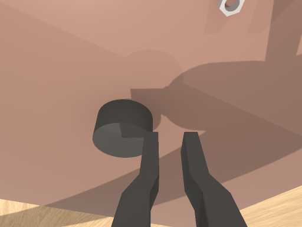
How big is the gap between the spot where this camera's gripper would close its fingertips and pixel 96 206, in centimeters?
22.2

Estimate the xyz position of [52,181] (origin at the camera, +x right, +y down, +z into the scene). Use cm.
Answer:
(-11.1, 7.7, 23.8)

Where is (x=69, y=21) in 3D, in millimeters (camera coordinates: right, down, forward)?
(-41, -46, 105)

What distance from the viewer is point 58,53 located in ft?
0.387

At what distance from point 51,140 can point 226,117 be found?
14.4cm

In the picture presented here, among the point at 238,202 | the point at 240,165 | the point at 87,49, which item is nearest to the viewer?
the point at 87,49

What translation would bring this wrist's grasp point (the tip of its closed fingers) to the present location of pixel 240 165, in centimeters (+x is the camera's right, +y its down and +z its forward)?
(7.8, 3.4, 8.7)

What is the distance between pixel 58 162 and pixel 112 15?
0.519 feet

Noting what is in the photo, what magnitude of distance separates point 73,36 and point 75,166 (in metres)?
0.144

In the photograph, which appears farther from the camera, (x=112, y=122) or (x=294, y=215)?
(x=294, y=215)

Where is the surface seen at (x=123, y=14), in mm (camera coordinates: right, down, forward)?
(-14, -48, 102)

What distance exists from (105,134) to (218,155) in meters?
0.112

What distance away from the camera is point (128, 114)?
0.135 meters

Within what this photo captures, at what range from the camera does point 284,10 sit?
0.331 feet

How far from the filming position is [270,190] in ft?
0.832

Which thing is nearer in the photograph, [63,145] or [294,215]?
[63,145]

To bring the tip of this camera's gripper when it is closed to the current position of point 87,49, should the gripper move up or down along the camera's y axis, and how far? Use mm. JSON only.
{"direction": "up", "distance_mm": 52}

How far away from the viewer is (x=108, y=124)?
0.131 metres

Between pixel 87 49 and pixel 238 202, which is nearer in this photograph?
pixel 87 49

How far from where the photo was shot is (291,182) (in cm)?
23.9

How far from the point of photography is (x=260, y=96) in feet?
0.465

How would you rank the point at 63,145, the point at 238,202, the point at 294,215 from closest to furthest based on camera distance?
the point at 63,145 < the point at 238,202 < the point at 294,215

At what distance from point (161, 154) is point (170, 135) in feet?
0.098

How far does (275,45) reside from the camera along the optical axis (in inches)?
4.49

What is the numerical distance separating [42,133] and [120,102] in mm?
78

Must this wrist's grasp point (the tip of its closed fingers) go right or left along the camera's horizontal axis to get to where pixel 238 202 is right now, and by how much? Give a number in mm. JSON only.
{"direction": "right", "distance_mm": 106}

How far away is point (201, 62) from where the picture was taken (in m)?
0.122
